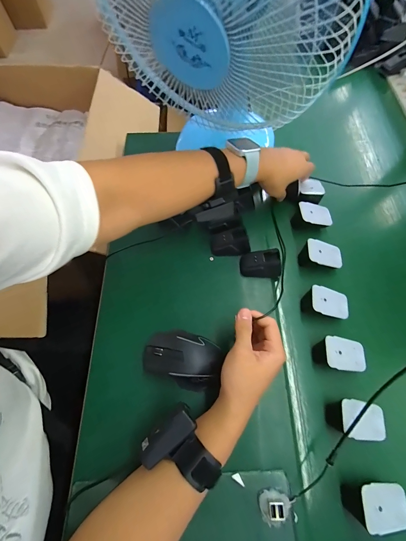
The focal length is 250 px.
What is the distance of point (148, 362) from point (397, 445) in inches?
40.61

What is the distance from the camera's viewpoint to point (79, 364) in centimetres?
48.9

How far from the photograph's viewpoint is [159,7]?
0.883ft

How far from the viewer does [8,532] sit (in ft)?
0.783

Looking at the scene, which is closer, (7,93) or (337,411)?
(337,411)

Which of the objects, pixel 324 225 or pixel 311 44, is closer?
pixel 311 44

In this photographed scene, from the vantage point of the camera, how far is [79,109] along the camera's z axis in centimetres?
76.9

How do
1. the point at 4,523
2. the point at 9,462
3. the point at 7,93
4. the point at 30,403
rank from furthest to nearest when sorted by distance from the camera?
the point at 7,93 → the point at 30,403 → the point at 9,462 → the point at 4,523

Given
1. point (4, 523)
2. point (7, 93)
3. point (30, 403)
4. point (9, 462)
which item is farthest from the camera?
point (7, 93)

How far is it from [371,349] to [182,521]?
52.0cm

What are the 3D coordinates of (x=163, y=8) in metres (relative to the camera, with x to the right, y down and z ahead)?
(-0.041, -0.276, 0.267)

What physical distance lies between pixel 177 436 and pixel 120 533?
0.100 m

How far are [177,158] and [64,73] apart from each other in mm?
621

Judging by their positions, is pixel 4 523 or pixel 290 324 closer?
pixel 4 523

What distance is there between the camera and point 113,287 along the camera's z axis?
1.524 ft

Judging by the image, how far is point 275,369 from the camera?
0.323 meters

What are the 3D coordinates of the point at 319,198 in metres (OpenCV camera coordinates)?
(0.222, -0.138, 0.486)

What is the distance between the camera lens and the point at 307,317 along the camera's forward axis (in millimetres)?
439

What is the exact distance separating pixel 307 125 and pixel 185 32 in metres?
0.823

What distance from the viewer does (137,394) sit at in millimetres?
382

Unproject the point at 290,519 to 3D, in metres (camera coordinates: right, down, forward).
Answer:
(0.107, 0.303, 0.309)

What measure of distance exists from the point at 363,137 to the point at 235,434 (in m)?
0.688

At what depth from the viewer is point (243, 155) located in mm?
364
